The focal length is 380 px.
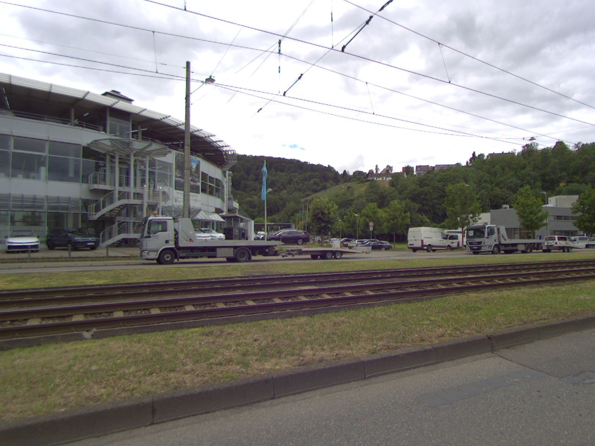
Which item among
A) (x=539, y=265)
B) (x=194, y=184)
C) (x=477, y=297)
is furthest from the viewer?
(x=194, y=184)

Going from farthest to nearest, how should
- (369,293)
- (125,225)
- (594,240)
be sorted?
(594,240), (125,225), (369,293)

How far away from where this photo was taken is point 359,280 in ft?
35.2

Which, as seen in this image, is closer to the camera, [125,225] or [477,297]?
[477,297]

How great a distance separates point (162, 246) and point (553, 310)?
61.9 ft

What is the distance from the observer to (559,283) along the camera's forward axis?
9.44 meters

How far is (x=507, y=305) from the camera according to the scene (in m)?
6.55

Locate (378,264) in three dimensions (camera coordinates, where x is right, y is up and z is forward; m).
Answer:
(3.33, -1.66, 15.37)

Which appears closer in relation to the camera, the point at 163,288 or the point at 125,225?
the point at 163,288

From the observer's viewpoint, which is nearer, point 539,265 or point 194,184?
point 539,265

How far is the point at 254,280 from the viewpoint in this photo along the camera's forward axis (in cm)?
1029

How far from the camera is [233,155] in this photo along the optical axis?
56.0 meters

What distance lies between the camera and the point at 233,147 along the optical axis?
5120cm

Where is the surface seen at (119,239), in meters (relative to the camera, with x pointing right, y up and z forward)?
(-15.00, -1.36, 32.04)

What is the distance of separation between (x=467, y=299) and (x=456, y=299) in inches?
8.6

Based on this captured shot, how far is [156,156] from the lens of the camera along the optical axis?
124 feet

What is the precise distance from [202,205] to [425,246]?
84.8 ft

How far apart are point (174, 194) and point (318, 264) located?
29.0m

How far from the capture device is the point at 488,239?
3215 centimetres

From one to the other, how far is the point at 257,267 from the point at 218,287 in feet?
15.4

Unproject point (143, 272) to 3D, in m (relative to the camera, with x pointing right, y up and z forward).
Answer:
(-5.01, -1.54, 12.36)

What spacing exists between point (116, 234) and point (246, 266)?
20378mm

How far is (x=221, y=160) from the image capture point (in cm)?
6022
